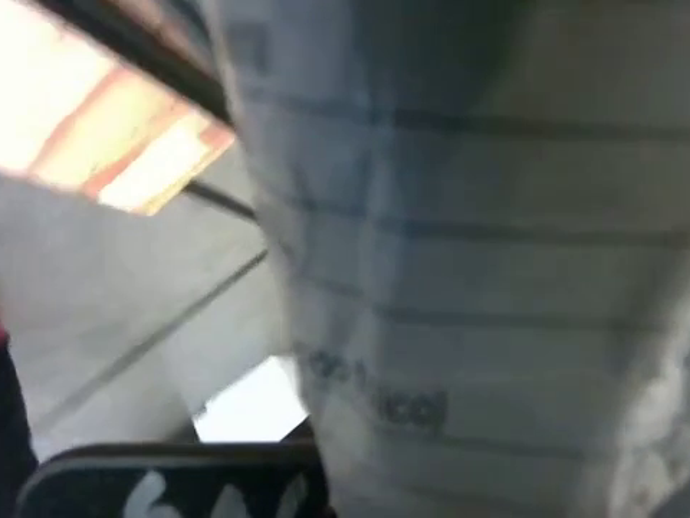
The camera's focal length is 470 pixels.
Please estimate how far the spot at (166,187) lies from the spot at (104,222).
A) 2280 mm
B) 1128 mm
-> B
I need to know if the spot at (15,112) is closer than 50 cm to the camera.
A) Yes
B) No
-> A
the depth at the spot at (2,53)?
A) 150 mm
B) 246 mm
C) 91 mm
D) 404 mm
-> B
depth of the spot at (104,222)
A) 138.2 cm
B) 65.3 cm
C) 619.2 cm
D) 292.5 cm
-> A
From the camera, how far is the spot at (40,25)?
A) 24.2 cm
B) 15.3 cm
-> A
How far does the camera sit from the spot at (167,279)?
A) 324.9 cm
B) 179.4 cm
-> B
